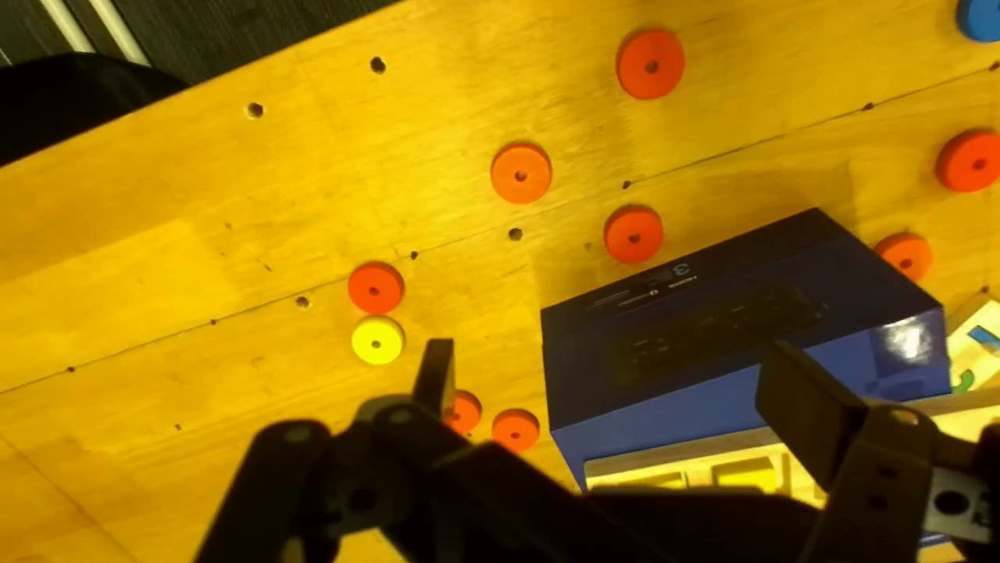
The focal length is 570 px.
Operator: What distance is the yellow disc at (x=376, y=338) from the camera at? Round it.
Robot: Approx. 41 cm.
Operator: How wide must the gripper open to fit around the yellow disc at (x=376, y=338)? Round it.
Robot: Approx. 4 cm.
